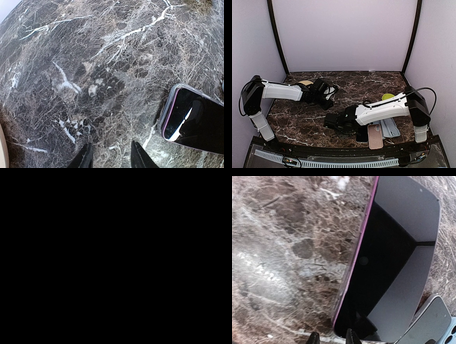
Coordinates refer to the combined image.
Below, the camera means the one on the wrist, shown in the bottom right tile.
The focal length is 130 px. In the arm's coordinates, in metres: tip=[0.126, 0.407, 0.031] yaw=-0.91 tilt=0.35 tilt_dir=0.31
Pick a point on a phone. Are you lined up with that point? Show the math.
Phone: at (386, 265)
Spot straight below the gripper: (332, 333)
Offset right in the image: about 0.040 m
Offset up in the image: about 0.055 m
Image right, in the arm's axes = (cos(yaw), sin(yaw)) = (cos(-0.91), sin(-0.91)) = (0.614, -0.790)
Image up, in the arm's axes = (-sin(yaw), cos(yaw)) = (0.790, 0.614)
Move = offset right * image right + offset up * image up = 0.040 * (0.614, -0.790) + 0.055 * (0.790, 0.614) = (0.068, 0.002) m
Goal = tip + move = (0.126, 0.407) + (0.068, 0.002) = (0.194, 0.409) m
Distance to move = sqrt(0.068^2 + 0.002^2) = 0.068 m
Lined up (within 0.02 m)? 0.068 >= 0.02, so no
